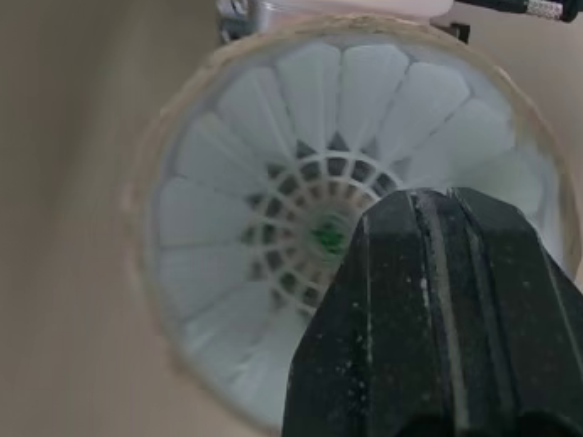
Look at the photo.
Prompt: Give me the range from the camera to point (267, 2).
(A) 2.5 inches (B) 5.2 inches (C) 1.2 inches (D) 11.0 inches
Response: (B)

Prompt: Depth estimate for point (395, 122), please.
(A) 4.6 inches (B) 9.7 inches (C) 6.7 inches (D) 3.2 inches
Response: (A)

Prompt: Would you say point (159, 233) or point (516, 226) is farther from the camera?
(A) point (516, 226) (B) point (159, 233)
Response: (B)

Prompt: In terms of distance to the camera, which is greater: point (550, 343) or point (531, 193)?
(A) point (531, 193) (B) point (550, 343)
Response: (A)

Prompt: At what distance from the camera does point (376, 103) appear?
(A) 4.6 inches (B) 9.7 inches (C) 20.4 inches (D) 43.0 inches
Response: (A)

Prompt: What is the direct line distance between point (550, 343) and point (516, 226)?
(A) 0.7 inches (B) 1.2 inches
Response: (A)

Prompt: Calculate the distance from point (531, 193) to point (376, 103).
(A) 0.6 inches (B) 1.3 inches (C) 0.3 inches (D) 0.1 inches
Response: (B)

